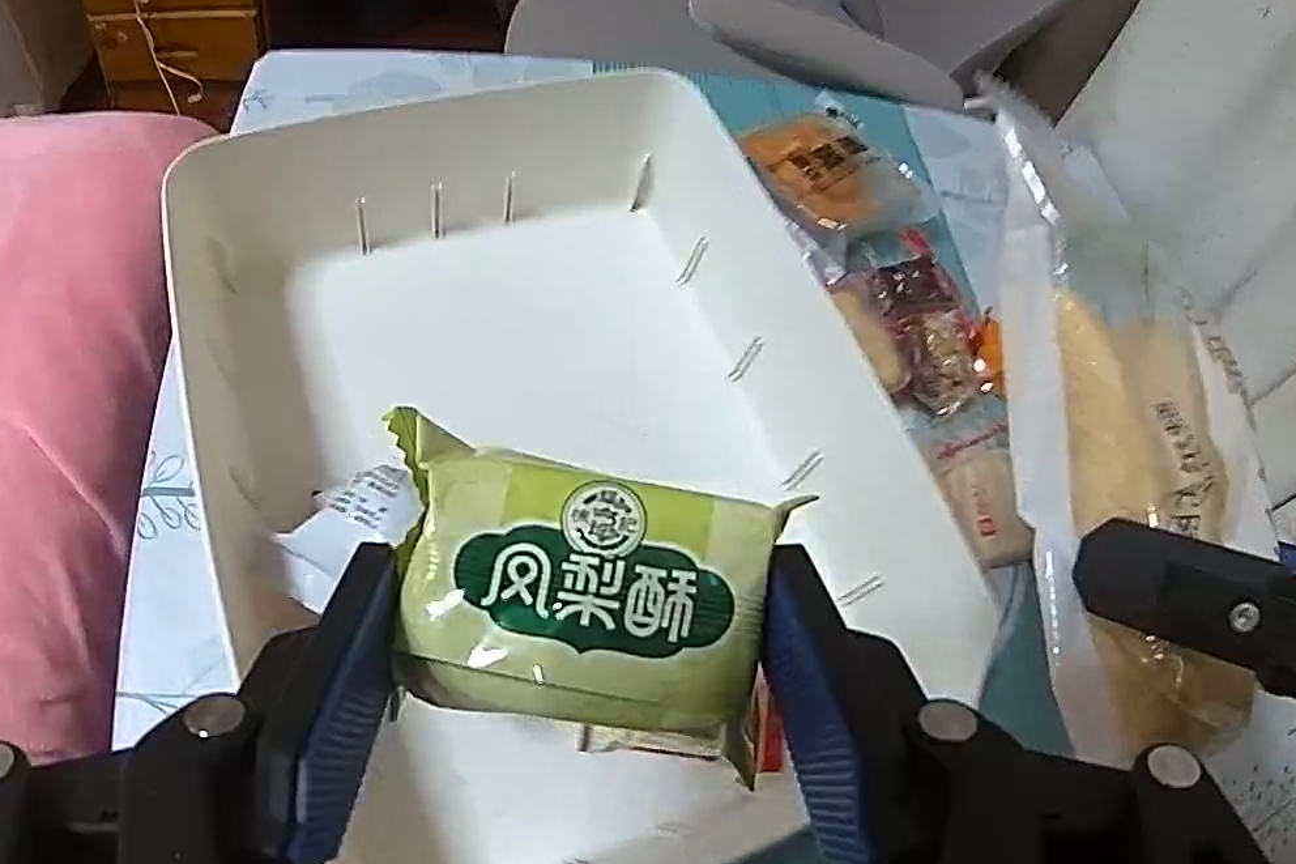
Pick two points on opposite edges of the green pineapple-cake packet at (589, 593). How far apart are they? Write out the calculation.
Actual span ≈ 5.1 cm
Opposite edges: (398, 551), (762, 631)
Span in pixels = √((762 − 398)² + (631 − 551)²) = 373 px
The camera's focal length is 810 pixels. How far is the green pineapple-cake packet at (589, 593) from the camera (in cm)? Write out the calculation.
Distance = focal length × actual span / span in pixels = 810 × 5.1 / 373 = 11.1 cm
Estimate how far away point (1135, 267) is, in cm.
14.8
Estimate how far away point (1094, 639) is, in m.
0.12
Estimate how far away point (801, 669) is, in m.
0.09
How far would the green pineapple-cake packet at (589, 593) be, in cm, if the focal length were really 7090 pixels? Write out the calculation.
Distance = focal length × actual span / span in pixels = 7090 × 5.1 / 373 = 96.9 cm
